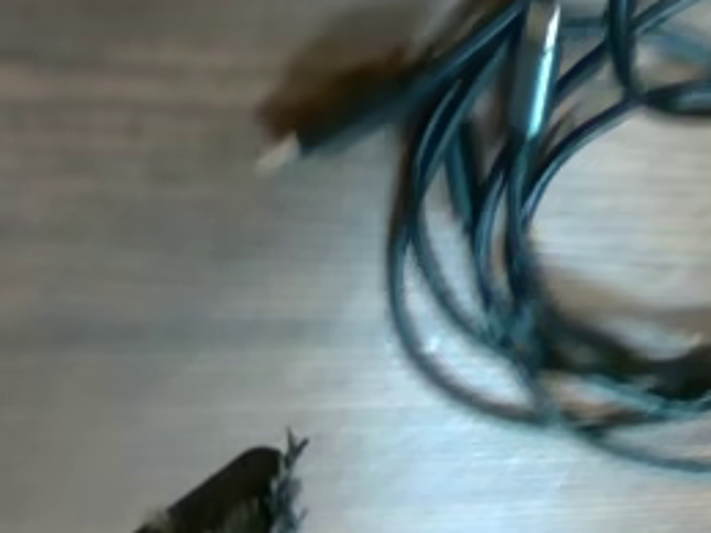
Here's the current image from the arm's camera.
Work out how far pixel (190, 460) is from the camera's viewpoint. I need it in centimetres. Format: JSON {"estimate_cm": 27.3}
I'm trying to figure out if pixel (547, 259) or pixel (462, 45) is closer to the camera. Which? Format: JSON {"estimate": "pixel (462, 45)"}
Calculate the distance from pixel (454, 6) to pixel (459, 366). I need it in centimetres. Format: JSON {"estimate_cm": 10.2}
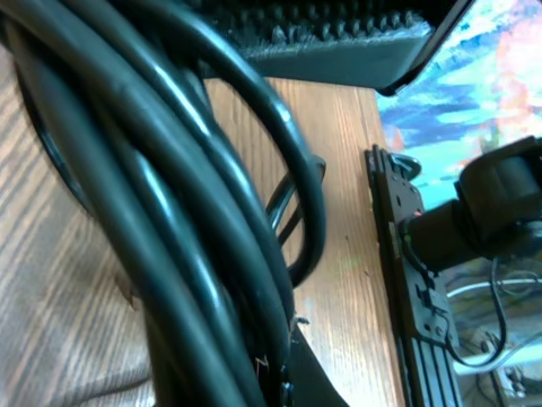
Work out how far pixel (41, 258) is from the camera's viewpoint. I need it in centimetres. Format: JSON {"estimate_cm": 19.6}
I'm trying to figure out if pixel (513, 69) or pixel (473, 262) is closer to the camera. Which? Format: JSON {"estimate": "pixel (473, 262)"}
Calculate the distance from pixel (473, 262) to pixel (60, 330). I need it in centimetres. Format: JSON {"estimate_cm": 33.6}
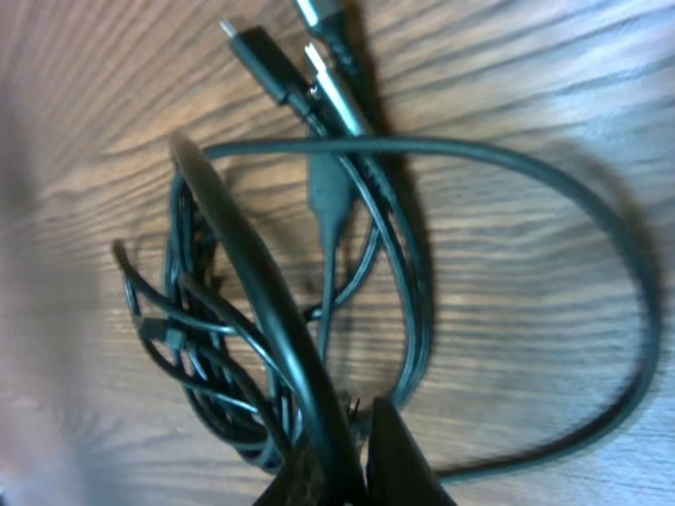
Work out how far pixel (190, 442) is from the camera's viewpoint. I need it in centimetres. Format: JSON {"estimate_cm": 27.2}
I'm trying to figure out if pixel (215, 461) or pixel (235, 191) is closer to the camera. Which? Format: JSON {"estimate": "pixel (235, 191)"}
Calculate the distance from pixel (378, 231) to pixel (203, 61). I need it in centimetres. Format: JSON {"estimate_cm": 9.7}
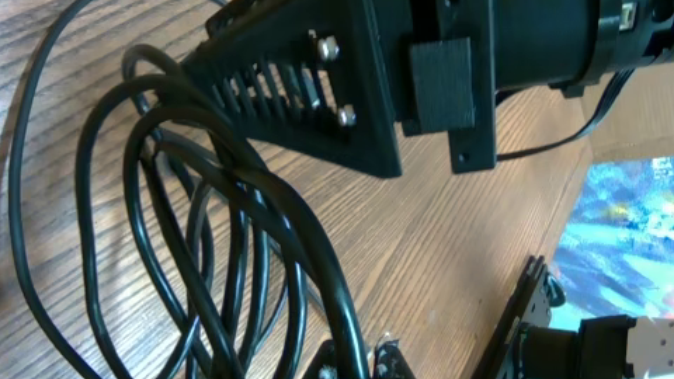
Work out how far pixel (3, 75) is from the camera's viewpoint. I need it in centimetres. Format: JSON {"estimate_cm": 21.3}
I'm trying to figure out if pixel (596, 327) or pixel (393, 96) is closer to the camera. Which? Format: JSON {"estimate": "pixel (393, 96)"}
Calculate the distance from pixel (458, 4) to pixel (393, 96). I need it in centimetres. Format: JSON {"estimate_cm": 2.9}
